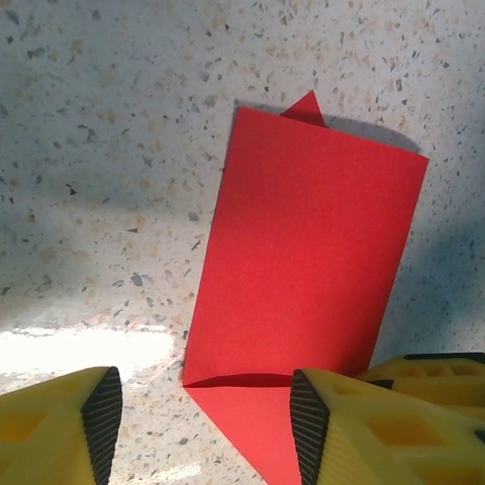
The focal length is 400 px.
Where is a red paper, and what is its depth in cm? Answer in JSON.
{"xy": [315, 207], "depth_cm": 14.8}
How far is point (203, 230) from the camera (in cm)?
12.9
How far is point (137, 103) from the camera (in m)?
0.11
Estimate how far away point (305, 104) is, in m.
0.13
